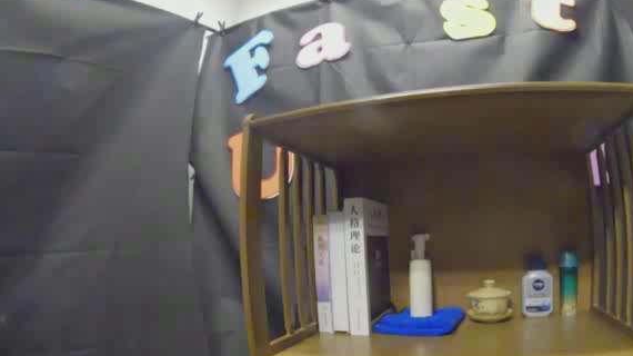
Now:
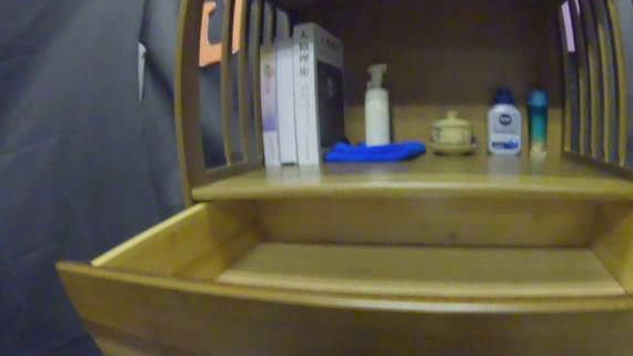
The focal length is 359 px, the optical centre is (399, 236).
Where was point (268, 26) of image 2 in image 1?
[318, 187]
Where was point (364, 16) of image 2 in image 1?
[406, 176]
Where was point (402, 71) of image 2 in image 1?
[443, 231]
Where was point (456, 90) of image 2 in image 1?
[494, 254]
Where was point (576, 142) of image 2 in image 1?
[603, 300]
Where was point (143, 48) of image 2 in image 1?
[193, 170]
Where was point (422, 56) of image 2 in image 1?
[461, 215]
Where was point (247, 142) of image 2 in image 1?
[303, 305]
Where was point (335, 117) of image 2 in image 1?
[383, 285]
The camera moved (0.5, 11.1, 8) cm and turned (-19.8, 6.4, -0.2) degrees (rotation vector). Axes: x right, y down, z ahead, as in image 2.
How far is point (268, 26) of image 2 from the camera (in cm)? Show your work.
Match in image 1: (318, 187)
Lens distortion: too large to triangulate
Depth: about 50.1 cm
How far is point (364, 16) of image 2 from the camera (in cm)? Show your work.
Match in image 1: (406, 176)
Lens distortion: too large to triangulate
Depth: about 58.5 cm
